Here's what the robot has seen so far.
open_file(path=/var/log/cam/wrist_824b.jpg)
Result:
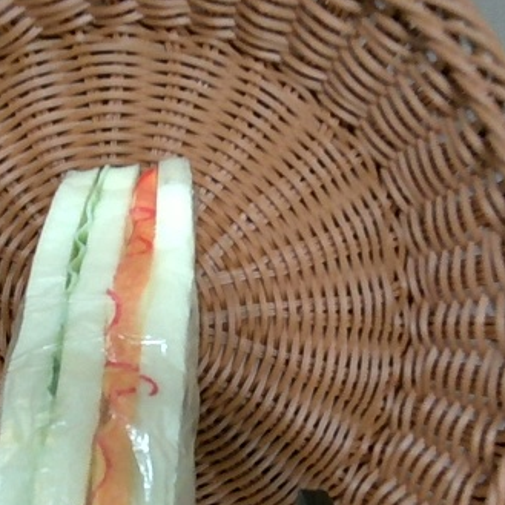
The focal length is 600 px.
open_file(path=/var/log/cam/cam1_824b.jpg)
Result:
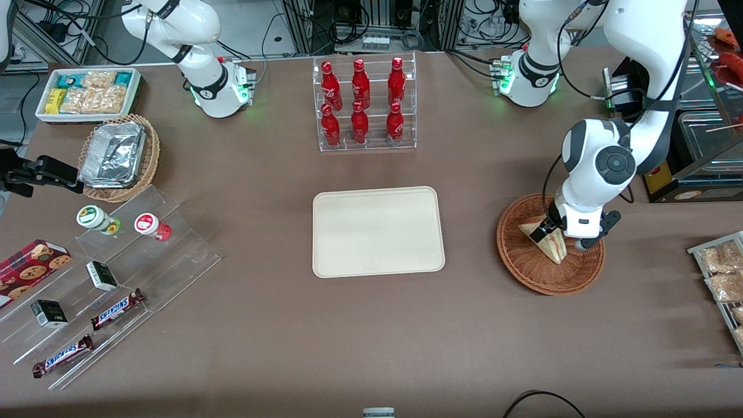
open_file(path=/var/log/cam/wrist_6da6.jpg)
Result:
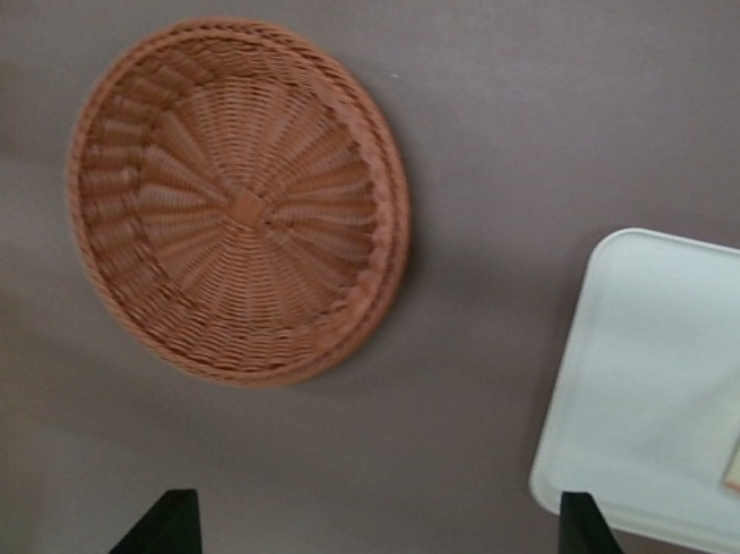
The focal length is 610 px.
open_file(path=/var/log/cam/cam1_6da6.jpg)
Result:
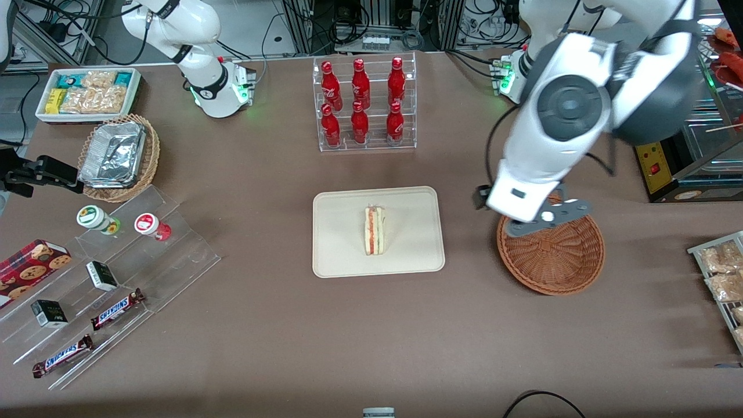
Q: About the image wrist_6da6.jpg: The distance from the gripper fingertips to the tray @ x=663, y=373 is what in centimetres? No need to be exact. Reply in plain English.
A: My estimate: 41 cm.
